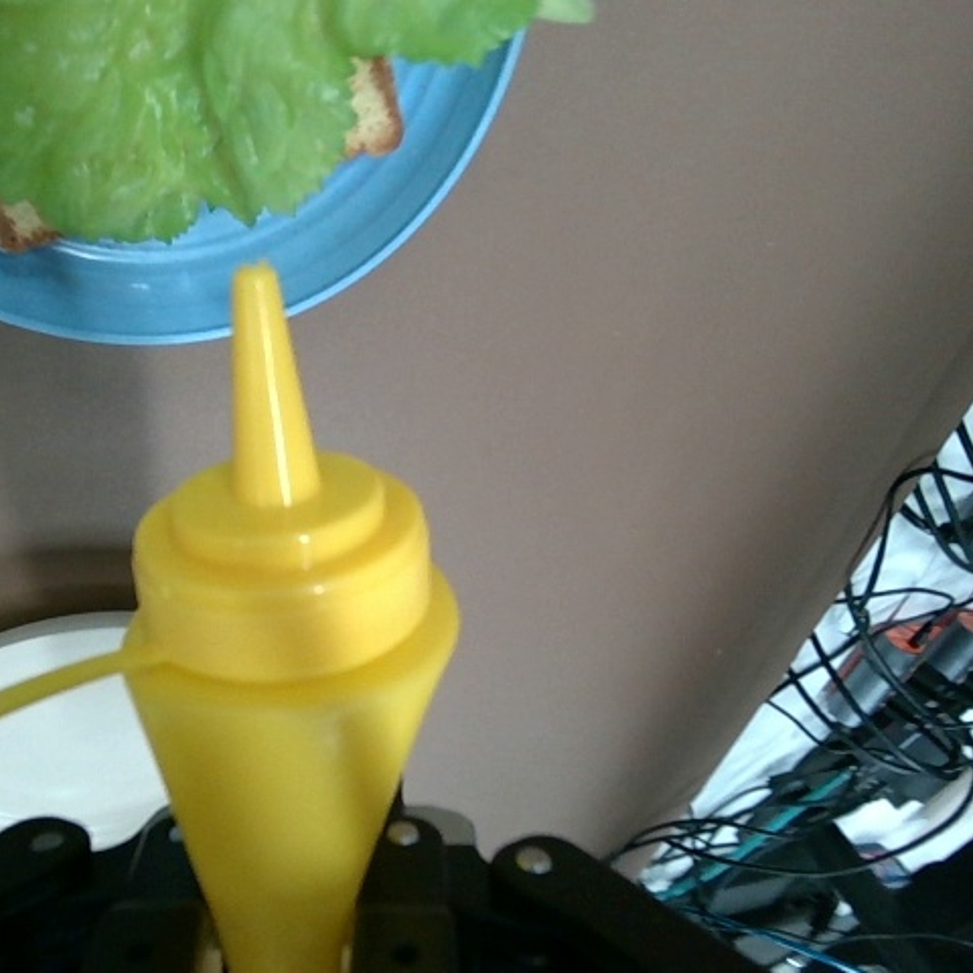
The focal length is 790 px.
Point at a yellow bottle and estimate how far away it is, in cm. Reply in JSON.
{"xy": [294, 623], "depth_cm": 9.5}
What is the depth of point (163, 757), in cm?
10.3
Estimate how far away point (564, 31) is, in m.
0.24
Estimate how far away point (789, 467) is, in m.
0.43
